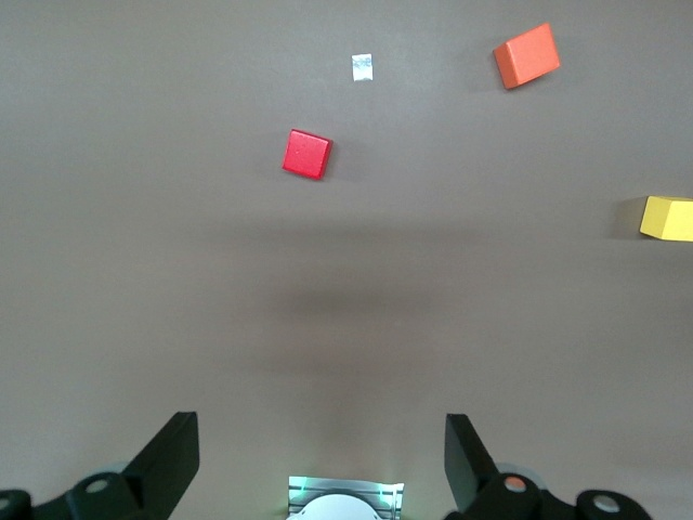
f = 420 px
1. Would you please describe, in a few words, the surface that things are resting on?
A plain, smooth grey surface
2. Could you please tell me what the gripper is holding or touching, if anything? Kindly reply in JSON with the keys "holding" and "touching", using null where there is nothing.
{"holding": null, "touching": null}
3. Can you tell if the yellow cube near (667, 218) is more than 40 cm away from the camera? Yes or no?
Yes
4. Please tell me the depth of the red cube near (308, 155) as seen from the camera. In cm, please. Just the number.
52
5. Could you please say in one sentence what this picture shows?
Two dark gripper fingers are at the bottom of a view of a plain grey surface, on which a red block, an orange block, a yellow block and a small pale square lie spread apart.
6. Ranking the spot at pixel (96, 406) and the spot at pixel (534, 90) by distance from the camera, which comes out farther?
spot at pixel (96, 406)
